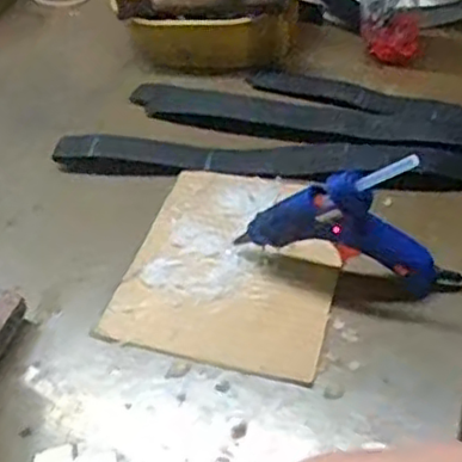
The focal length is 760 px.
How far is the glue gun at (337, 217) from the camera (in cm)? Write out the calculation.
Opposite edges: (234, 244), (421, 244)
Actual span ~ 12.8 cm
Span in pixels = 421 - 234 = 187 px
Distance from the camera = focal length * actual span / span in pixels = 760 * 12.8 / 187 = 52.0 cm
